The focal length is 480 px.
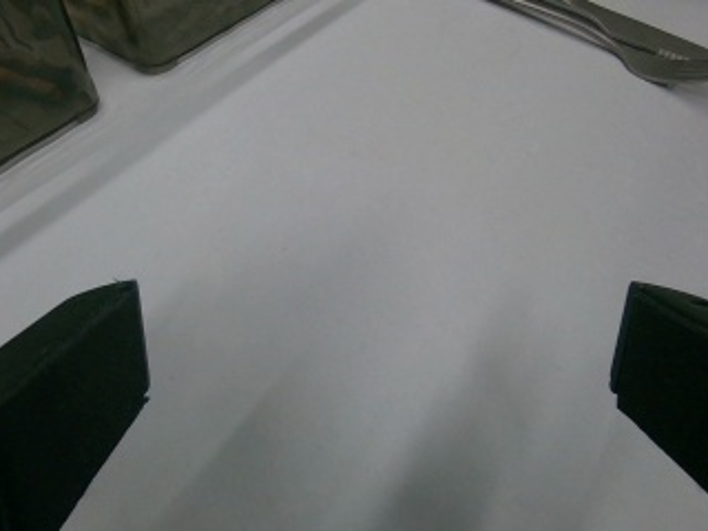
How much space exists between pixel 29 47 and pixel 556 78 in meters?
0.21

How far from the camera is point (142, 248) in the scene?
0.15m

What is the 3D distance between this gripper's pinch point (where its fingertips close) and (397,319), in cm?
3.5

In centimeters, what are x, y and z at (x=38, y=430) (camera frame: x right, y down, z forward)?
(-4.1, 2.1, 6.0)

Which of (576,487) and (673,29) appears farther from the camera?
(673,29)

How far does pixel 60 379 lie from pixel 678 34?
0.32 m

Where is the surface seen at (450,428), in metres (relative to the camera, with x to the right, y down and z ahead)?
(0.026, 0.044, 0.130)

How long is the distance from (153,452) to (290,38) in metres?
0.19

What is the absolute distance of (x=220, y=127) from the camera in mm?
187

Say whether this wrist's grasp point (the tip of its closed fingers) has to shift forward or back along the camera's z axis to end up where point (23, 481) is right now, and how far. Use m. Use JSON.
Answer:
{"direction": "back", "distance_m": 0.056}

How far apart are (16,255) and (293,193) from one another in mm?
91

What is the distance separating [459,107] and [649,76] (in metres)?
0.10

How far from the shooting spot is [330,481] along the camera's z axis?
120 millimetres

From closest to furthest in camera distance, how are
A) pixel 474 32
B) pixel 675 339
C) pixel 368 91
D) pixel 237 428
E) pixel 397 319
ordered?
1. pixel 675 339
2. pixel 237 428
3. pixel 397 319
4. pixel 368 91
5. pixel 474 32

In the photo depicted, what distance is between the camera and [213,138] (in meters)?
0.18

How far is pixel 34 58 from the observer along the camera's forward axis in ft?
0.50

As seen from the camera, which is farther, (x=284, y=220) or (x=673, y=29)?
(x=673, y=29)

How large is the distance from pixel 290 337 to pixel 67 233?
83 mm

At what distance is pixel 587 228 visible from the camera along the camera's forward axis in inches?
6.90

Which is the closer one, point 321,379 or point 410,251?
point 321,379

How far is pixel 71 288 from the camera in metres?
0.14

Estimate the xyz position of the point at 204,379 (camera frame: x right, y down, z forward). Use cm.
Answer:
(-4.1, 3.1, 13.1)

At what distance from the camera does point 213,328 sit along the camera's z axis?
0.457 ft

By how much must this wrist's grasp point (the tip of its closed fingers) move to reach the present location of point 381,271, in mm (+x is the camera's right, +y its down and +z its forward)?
(3, -6, 43)

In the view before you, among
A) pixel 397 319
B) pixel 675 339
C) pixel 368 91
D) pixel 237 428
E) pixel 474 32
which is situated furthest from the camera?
pixel 474 32

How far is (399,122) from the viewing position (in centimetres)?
19.8

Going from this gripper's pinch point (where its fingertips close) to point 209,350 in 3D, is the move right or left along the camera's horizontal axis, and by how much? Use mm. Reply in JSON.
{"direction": "left", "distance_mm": 47}
